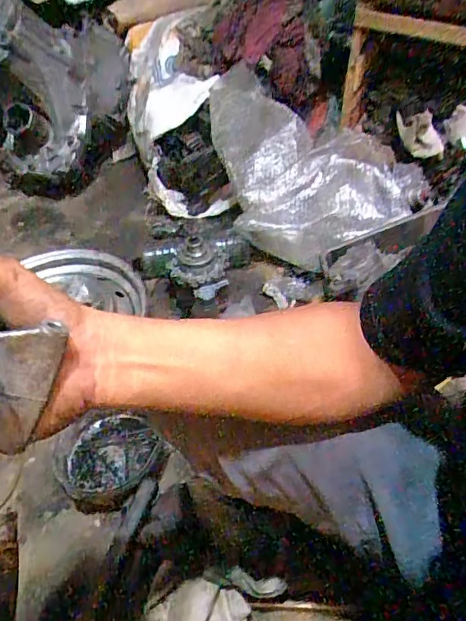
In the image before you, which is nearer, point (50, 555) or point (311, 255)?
point (50, 555)

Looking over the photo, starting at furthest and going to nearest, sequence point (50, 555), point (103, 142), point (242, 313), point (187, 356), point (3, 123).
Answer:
point (103, 142)
point (3, 123)
point (242, 313)
point (50, 555)
point (187, 356)

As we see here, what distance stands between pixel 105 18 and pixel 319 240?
89.3cm

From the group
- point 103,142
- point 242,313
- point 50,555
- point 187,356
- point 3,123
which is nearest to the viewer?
point 187,356

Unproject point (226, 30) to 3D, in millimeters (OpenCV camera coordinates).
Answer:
(-18, -778, 1347)

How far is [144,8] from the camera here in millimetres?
1466

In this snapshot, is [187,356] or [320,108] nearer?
[187,356]

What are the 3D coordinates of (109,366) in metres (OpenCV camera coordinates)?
(-0.079, 0.036, 0.312)

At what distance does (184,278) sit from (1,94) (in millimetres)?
628

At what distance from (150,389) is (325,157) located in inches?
36.14

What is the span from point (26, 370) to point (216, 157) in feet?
3.300

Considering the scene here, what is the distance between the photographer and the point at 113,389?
1.028 feet

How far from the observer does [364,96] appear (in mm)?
1329

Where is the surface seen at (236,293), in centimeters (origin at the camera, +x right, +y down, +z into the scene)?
(0.8, -3.9, 108.1)

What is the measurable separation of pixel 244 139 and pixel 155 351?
0.967m

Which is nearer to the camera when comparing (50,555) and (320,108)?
(50,555)

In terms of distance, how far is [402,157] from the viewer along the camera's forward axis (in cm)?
115.6

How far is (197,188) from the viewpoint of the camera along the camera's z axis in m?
1.265

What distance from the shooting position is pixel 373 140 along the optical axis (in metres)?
1.179

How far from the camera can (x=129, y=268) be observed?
104.1cm

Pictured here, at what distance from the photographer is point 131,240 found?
1298mm

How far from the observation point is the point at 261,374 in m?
0.351

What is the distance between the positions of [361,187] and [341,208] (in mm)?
70
